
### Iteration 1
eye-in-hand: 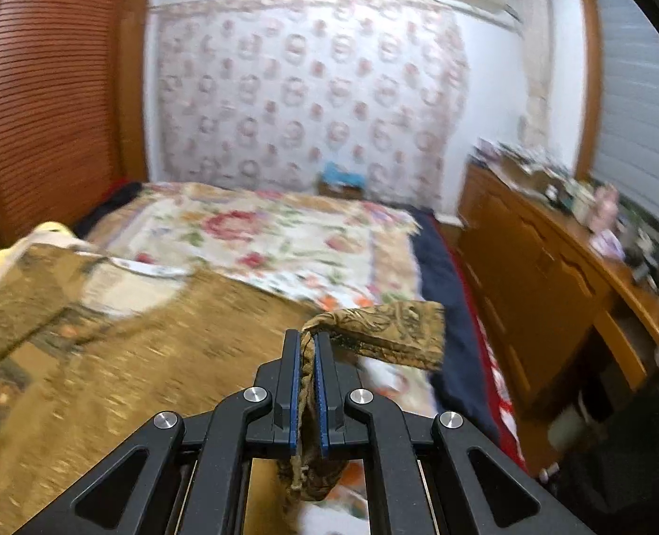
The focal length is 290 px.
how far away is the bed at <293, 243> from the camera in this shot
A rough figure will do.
103 centimetres


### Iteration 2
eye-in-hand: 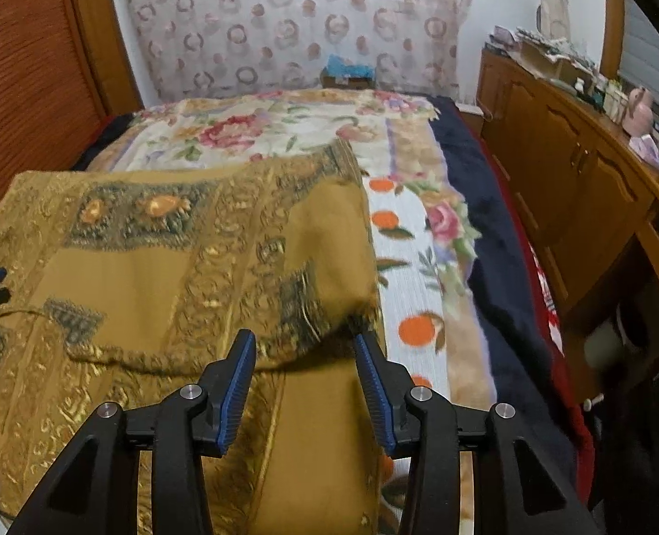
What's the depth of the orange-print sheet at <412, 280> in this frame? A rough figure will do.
19 centimetres

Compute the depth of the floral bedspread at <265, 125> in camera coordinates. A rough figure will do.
93 centimetres

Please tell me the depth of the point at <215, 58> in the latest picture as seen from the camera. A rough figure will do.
147 centimetres


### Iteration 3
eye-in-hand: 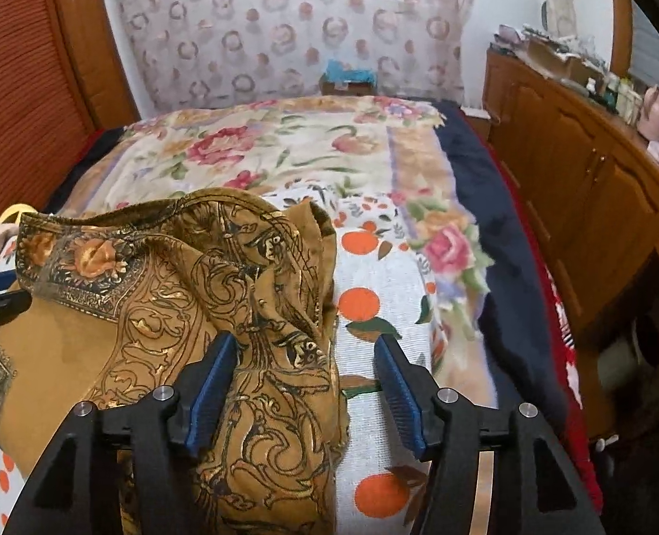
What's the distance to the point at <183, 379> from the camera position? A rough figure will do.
8 centimetres


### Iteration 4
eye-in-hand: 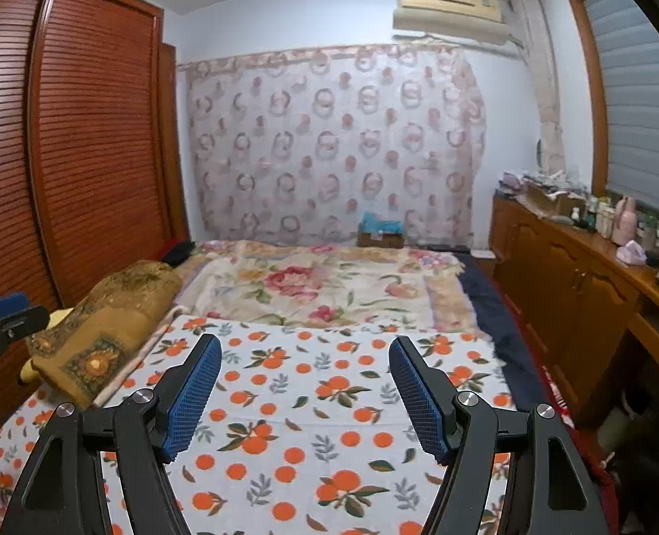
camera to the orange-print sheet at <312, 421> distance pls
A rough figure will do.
29 centimetres

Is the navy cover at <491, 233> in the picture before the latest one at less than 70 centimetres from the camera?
yes

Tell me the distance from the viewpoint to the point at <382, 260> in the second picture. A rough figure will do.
20 centimetres

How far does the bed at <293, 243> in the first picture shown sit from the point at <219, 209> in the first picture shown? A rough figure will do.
45 centimetres

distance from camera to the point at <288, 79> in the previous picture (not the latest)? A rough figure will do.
154 centimetres

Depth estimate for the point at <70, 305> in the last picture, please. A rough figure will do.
69 centimetres

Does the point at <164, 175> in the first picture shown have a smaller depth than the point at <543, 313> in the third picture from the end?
no

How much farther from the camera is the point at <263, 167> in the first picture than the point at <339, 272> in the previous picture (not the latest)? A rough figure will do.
183 centimetres

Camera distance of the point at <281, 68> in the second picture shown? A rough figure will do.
156 centimetres

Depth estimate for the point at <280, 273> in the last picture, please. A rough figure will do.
128 centimetres

